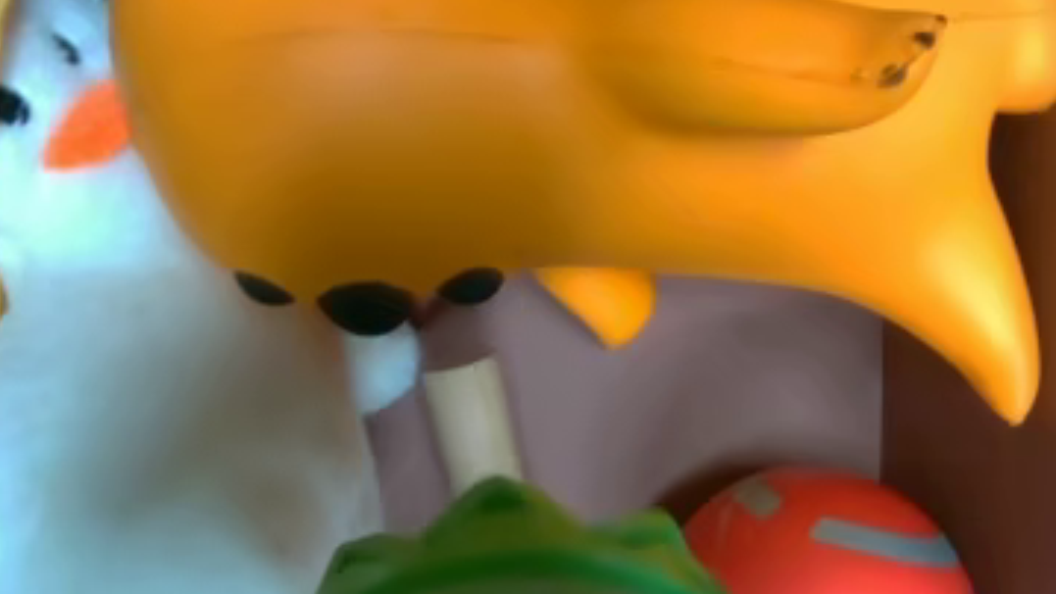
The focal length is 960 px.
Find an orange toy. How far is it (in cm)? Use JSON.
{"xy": [439, 98], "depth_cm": 11.8}
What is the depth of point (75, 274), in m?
0.139
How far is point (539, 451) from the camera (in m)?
0.201
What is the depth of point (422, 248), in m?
0.128
